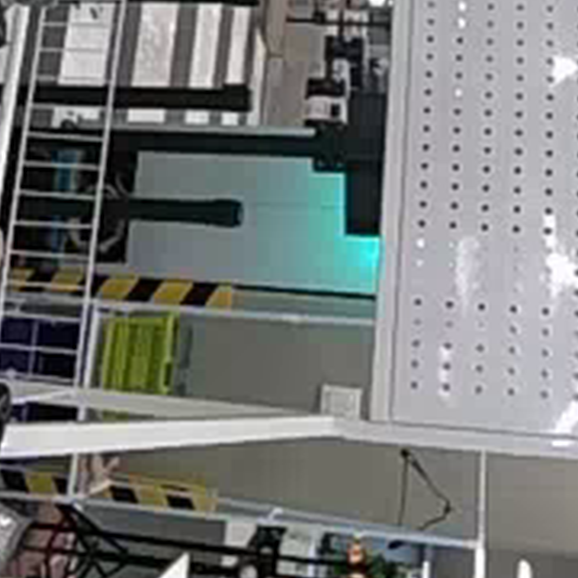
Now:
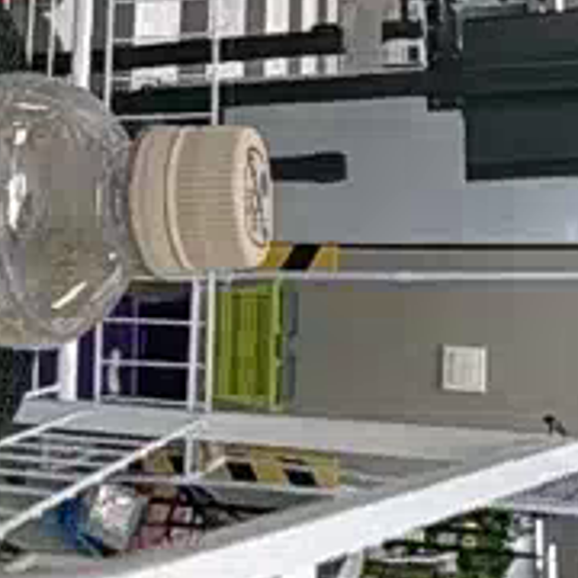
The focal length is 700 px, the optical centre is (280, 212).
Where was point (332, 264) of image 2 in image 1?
[227, 303]
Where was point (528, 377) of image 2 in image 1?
hidden
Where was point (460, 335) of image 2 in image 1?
[340, 376]
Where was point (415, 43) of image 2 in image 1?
[338, 101]
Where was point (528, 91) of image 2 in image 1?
hidden
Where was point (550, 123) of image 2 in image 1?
hidden
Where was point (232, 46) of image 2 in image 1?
[150, 95]
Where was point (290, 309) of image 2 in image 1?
[184, 342]
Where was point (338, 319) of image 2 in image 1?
[229, 355]
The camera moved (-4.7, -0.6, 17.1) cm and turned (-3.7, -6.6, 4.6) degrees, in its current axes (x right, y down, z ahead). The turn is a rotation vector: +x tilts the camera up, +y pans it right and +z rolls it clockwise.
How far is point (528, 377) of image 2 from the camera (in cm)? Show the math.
Same point in image 1: hidden, so can't triangulate
Depth by eye ≈ 193.1 cm
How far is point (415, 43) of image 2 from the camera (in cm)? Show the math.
Same point in image 1: (338, 101)
Lens distortion: small
Without the rotation = (338, 101) rotated by (3.7, 6.6, -4.6) degrees = (410, 44)
Disparity in x = 410 − 415 = -5 px, too small to triangulate
Depth by eye ≈ 902.2 cm
